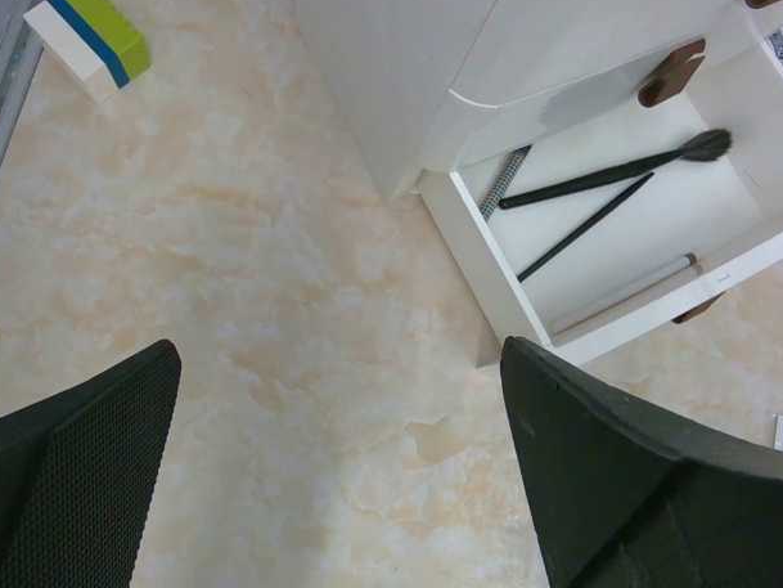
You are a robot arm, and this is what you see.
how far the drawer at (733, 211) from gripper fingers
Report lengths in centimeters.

Approximately 39.4 centimetres

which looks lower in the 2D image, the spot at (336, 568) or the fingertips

The spot at (336, 568)

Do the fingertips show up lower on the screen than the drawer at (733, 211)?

Yes

